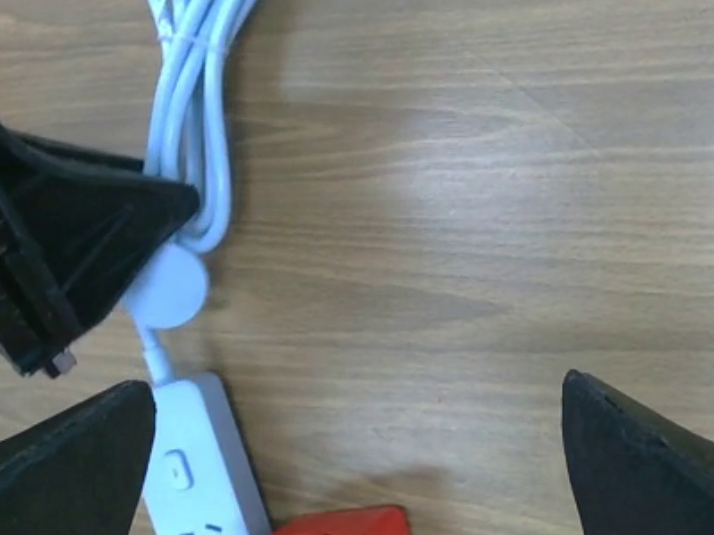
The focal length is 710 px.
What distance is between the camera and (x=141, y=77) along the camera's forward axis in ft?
1.129

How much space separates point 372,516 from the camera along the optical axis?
0.963ft

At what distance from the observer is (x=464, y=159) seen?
0.919 ft

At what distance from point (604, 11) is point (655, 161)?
5.7cm

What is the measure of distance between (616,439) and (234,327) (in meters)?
0.243

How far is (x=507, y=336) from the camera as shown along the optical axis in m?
0.278

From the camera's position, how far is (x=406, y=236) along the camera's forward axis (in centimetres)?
29.3

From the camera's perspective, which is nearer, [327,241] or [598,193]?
[598,193]

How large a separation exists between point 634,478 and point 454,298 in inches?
7.25

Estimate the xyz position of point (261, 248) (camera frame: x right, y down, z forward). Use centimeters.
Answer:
(-4.3, -0.8, 32.4)

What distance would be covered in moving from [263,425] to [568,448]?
0.696 feet

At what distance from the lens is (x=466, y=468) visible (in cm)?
29.0

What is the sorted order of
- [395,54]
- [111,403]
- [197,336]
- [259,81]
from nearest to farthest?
[111,403] < [395,54] < [259,81] < [197,336]

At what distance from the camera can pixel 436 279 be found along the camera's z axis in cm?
28.9

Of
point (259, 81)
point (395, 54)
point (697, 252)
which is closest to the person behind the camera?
point (697, 252)

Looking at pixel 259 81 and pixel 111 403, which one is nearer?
pixel 111 403

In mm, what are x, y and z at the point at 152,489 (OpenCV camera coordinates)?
(-95, 104, 326)

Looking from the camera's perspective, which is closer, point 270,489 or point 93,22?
point 270,489

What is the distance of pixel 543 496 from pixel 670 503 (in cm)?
19.9

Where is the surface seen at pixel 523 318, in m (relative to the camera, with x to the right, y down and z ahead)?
(0.066, 0.020, 0.275)

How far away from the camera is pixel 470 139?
27.8 cm

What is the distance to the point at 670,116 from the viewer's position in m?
0.247

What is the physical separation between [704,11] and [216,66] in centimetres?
18.5
